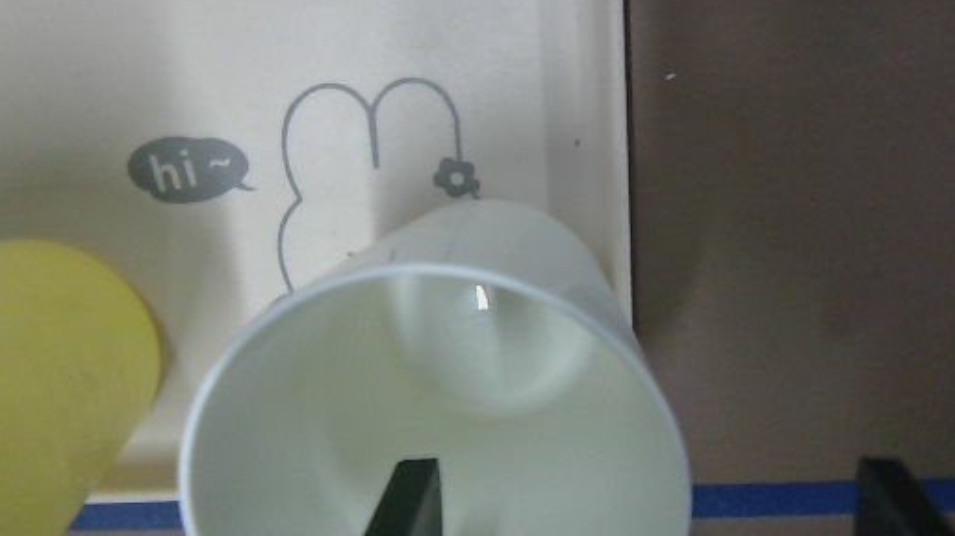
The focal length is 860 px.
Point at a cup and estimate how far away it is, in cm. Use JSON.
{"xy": [470, 345], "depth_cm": 21.4}
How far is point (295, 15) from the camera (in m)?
0.196
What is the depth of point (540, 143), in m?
0.202
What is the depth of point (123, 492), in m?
0.215
